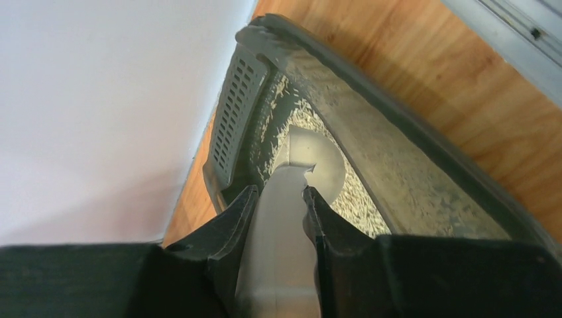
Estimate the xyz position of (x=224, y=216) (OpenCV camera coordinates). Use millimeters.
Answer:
(-18, 21, 98)

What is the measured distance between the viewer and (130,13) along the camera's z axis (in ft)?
1.227

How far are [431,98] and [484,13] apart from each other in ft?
0.209

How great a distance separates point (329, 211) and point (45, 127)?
1.798ft

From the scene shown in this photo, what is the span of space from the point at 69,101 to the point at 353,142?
47.2 centimetres

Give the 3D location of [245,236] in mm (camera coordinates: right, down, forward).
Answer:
(-11, 27, 98)

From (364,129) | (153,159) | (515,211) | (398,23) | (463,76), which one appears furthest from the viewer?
(153,159)

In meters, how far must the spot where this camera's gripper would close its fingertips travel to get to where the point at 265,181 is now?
0.276

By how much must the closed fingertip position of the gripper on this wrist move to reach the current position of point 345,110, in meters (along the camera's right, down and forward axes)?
(0.050, -0.048, 0.037)

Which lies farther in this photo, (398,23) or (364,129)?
(398,23)

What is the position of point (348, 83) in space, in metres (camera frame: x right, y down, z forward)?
(0.050, -0.053, 0.204)

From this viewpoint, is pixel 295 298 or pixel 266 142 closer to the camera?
pixel 295 298

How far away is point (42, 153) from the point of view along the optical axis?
51.0 centimetres

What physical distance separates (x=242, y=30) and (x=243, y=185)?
0.713ft

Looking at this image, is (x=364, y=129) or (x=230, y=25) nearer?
(x=364, y=129)

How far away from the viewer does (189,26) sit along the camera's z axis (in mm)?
424

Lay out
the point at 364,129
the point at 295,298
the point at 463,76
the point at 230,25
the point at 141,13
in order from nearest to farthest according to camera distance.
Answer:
the point at 295,298
the point at 364,129
the point at 463,76
the point at 141,13
the point at 230,25

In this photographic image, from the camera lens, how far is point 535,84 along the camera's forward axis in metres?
0.173

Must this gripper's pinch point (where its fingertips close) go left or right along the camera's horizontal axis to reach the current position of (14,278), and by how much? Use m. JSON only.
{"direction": "left", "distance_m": 0.024}

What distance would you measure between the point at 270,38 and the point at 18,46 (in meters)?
0.337

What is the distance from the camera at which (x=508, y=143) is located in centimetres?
18.6

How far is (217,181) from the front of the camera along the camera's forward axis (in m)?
0.387

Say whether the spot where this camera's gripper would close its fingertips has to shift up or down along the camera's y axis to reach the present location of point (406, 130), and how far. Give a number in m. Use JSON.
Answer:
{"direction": "up", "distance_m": 0.035}

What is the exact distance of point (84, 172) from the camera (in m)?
0.599

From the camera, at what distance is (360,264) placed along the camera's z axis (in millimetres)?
42

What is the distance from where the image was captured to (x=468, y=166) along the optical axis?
0.152 m

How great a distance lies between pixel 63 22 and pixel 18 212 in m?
0.501
